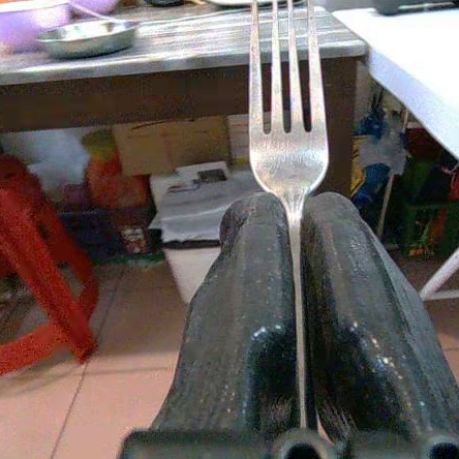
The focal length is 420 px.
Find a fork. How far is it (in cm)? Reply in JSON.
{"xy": [289, 159], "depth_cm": 11.6}
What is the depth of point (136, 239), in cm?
131.7
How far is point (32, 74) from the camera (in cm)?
57.3
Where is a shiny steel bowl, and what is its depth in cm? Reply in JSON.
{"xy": [96, 37], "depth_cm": 58.4}
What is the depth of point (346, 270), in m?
0.07
